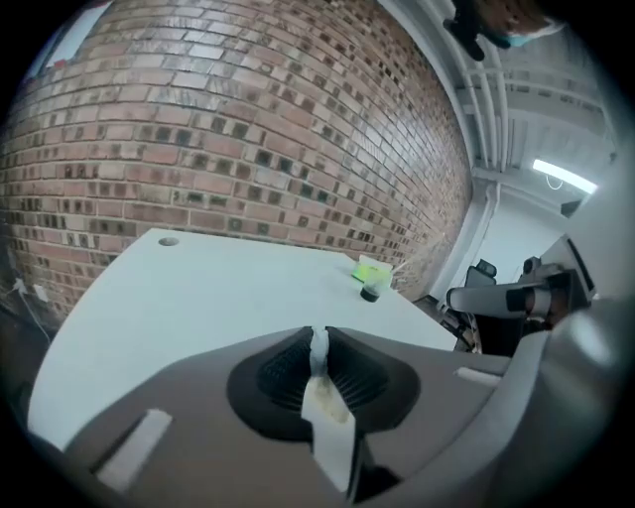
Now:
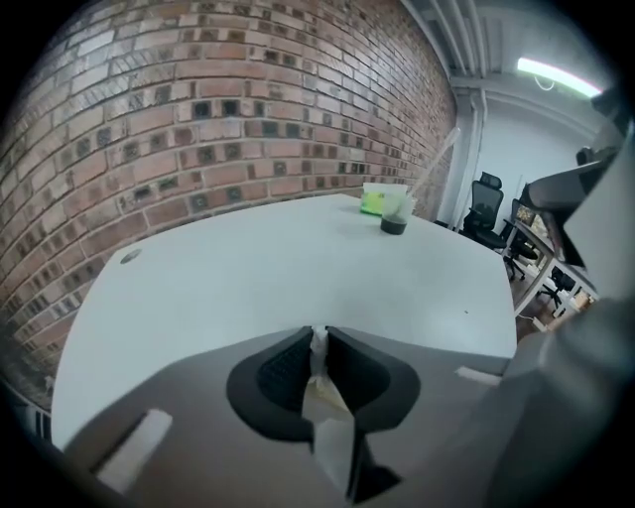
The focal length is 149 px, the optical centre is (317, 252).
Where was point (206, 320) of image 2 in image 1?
[231, 315]
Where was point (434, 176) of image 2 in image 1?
[434, 254]
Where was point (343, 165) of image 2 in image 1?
[352, 231]
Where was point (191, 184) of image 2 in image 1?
[235, 209]
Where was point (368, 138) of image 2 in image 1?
[380, 214]
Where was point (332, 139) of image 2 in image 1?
[350, 210]
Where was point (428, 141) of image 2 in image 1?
[435, 223]
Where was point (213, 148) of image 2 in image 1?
[261, 190]
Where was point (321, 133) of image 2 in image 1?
[343, 204]
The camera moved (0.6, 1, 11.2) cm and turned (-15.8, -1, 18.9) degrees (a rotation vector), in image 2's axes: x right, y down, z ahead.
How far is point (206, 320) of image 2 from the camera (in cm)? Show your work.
Match in image 1: (231, 315)
Lens distortion: too large to triangulate
Depth: about 11.8 cm
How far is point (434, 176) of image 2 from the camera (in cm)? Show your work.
Match in image 1: (434, 254)
Lens distortion: too large to triangulate
Depth: about 141.5 cm
